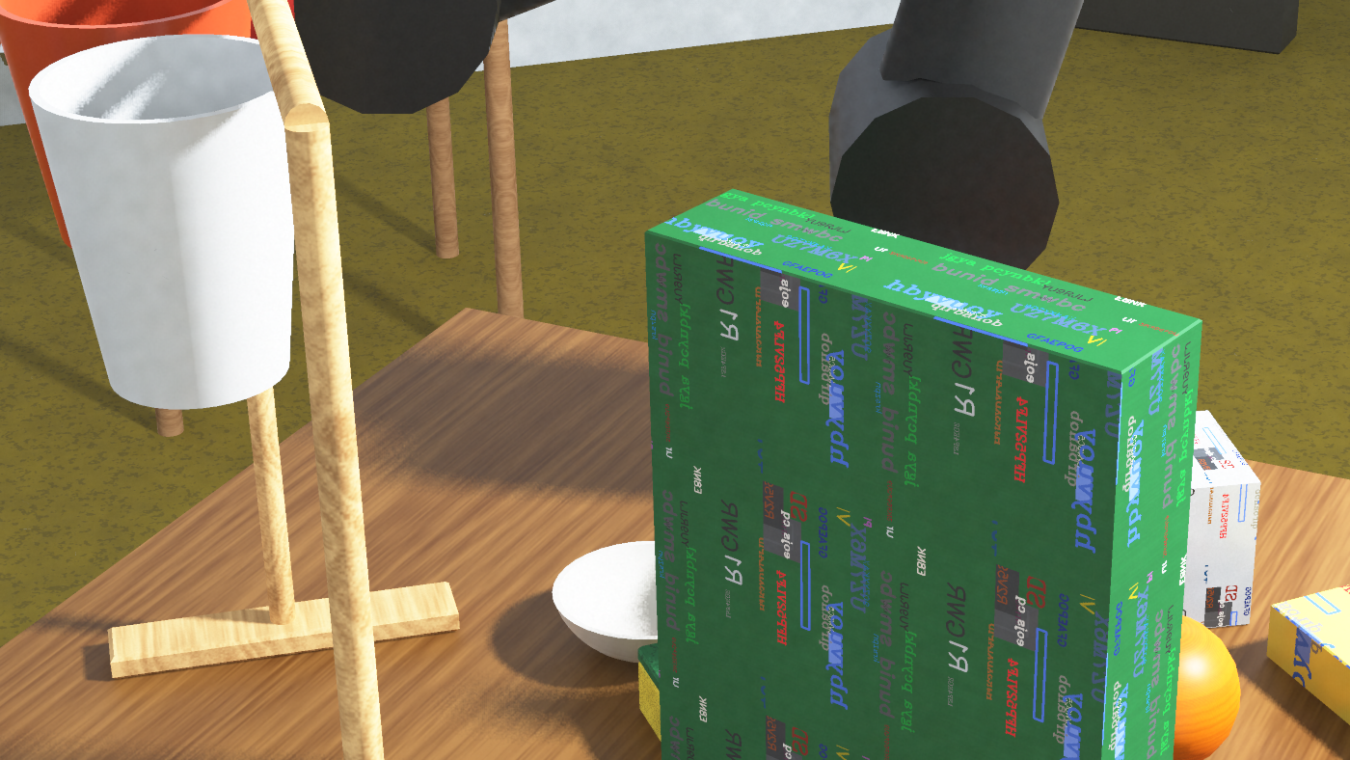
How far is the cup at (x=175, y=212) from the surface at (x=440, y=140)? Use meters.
2.46
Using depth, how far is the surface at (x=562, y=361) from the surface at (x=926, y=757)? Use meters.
0.57
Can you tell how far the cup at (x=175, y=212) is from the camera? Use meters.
0.78
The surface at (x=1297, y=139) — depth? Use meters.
3.58
